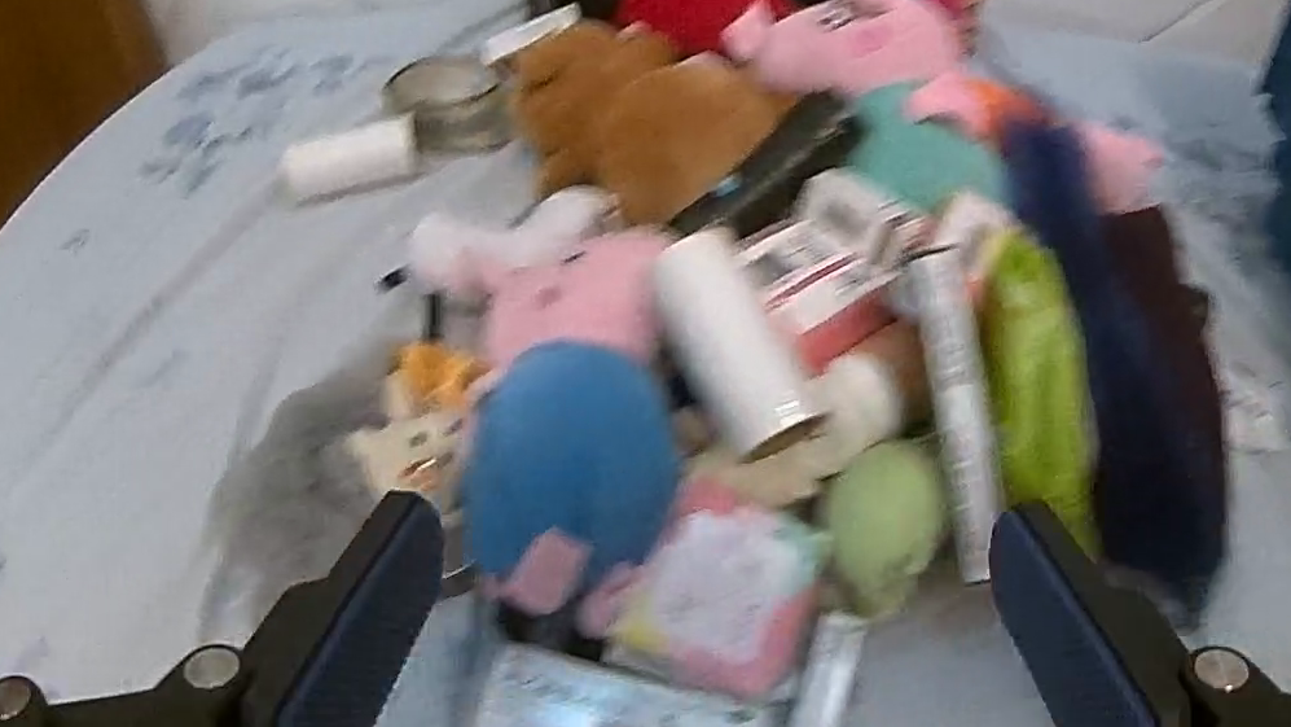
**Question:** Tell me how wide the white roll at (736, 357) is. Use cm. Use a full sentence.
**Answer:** The white roll at (736, 357) measures 4.2 cm across.

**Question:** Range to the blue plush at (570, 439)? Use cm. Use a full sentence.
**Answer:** The distance from the camera to the blue plush at (570, 439) is 31.2 cm.

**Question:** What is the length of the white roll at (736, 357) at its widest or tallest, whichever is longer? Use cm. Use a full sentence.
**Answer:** The estimate for the length of the white roll at (736, 357) is 10.1 cm.

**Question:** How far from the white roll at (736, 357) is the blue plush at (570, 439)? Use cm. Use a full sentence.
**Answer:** The blue plush at (570, 439) and the white roll at (736, 357) sit about 7.7 cm from each other.

